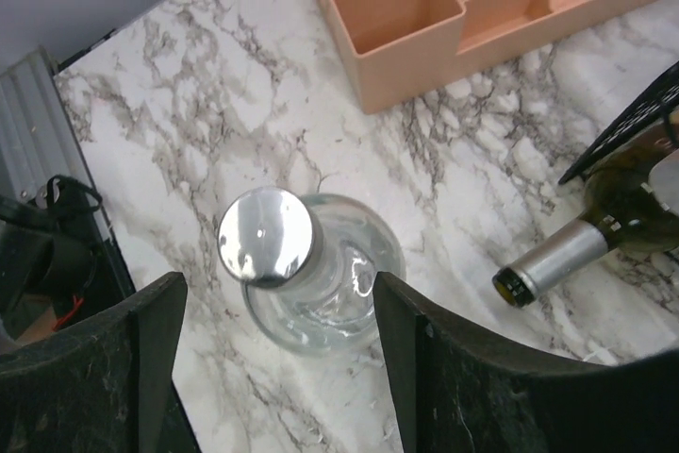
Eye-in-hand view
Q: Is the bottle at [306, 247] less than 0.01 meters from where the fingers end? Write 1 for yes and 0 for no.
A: 0
